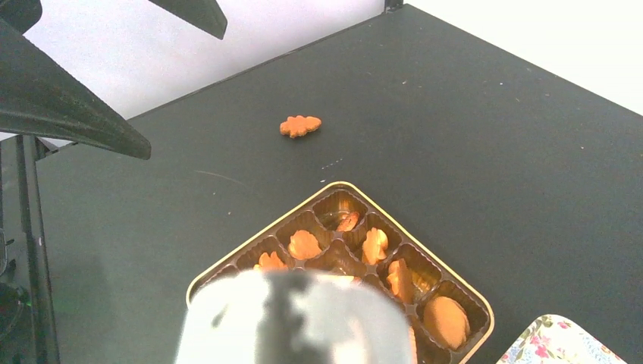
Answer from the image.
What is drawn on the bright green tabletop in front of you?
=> The tabletop isn't bright green; it's a plain dark grey or black surface.
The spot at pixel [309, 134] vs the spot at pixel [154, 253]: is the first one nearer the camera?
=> no
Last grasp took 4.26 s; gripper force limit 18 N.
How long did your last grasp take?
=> 4.26 s
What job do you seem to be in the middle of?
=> It looks like I'm sorting small orange pieces into or out of a tray with compartments.
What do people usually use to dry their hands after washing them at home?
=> A towel
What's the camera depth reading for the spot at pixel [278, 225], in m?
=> 0.302
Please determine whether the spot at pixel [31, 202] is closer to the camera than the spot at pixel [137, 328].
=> no
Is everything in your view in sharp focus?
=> No, the pale object at the bottom of the view is very blurry.
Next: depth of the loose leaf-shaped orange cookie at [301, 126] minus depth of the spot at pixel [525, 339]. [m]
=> 0.179
